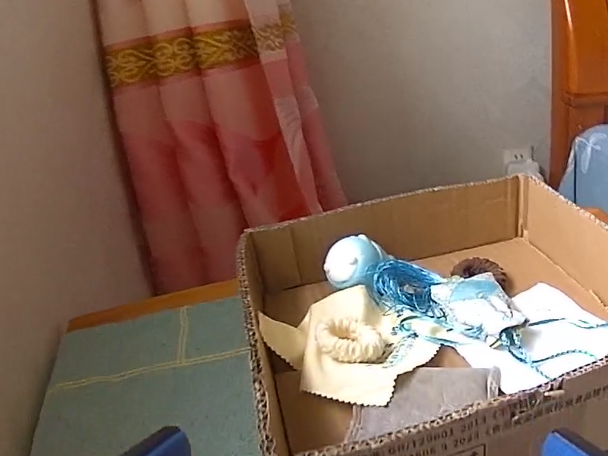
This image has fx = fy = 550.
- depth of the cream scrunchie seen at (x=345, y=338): 36 cm
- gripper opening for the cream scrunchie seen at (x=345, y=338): 4 cm
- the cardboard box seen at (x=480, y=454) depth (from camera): 25 cm
